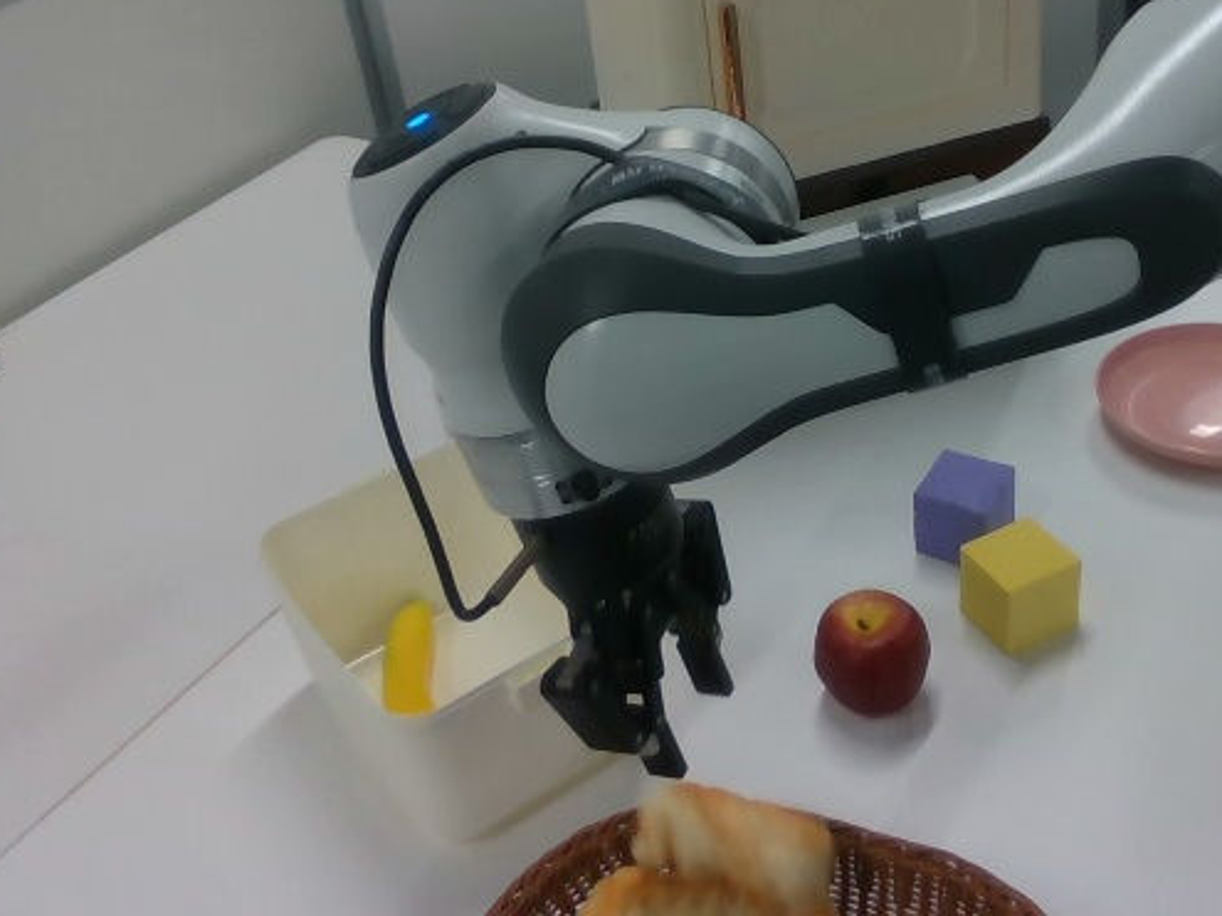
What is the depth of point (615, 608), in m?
0.703
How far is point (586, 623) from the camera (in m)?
0.698
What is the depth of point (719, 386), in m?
0.513
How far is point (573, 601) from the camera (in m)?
0.691
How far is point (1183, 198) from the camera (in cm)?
50.0
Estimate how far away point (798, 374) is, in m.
0.517
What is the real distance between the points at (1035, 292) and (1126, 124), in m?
0.065
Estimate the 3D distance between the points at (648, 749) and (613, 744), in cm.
2.8
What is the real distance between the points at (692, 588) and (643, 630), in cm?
4.6
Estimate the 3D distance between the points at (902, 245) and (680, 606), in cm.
31.0
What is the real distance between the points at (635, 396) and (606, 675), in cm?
26.6
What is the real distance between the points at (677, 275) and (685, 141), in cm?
9.8
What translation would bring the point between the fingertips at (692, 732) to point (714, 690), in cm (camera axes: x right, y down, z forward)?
1.1, -1.8, 1.4
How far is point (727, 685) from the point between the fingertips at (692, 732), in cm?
3.0
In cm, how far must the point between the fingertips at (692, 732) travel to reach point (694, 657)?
3.8
